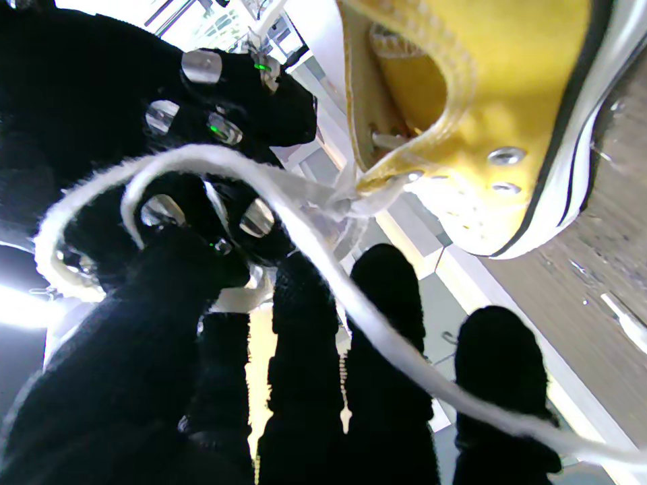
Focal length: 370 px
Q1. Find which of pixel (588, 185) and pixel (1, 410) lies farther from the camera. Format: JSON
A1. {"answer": "pixel (1, 410)"}

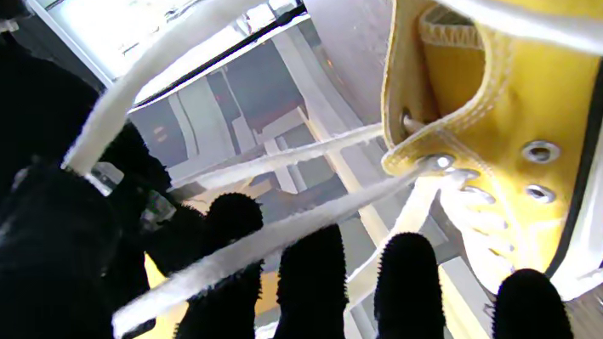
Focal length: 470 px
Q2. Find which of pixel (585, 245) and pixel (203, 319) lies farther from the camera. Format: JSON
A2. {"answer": "pixel (585, 245)"}

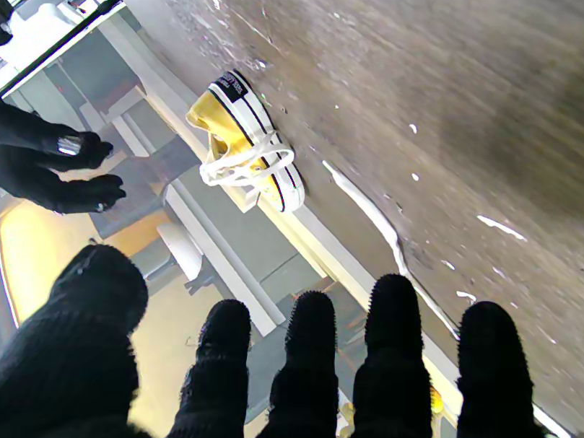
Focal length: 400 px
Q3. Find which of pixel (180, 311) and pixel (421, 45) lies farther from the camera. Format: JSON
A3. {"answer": "pixel (180, 311)"}

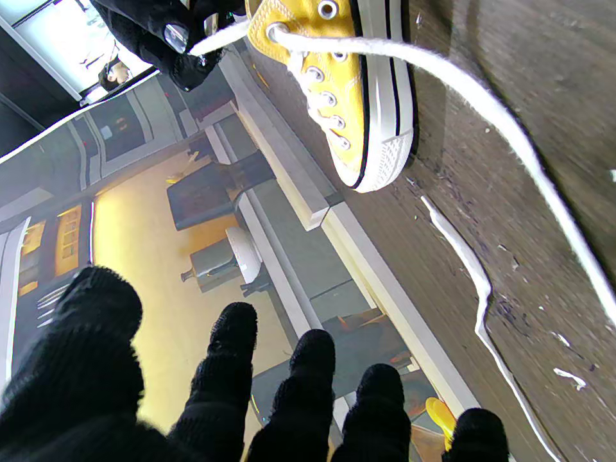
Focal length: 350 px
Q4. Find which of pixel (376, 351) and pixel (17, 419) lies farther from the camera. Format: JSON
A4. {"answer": "pixel (376, 351)"}

